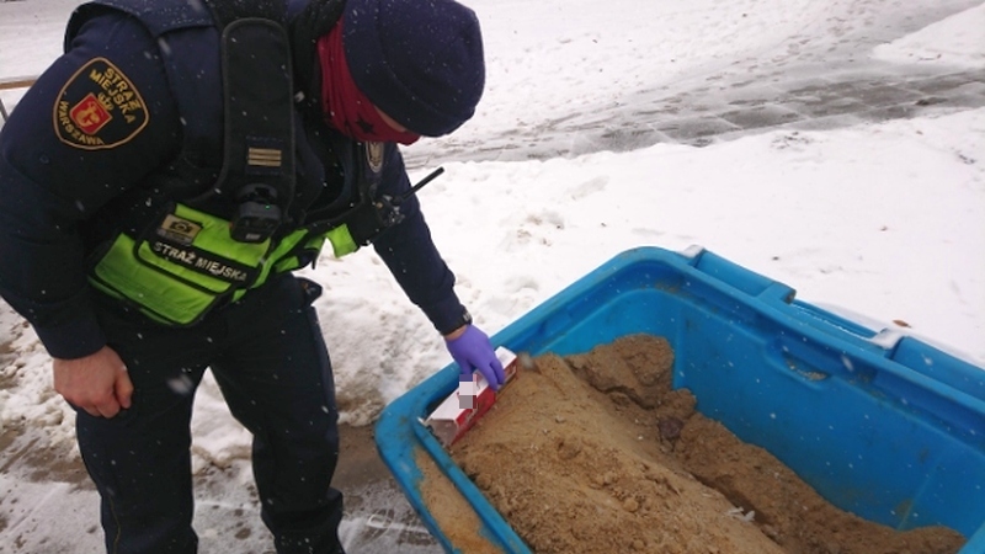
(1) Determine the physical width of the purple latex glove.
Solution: 0.08 m
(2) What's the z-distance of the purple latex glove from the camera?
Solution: 1.65 m
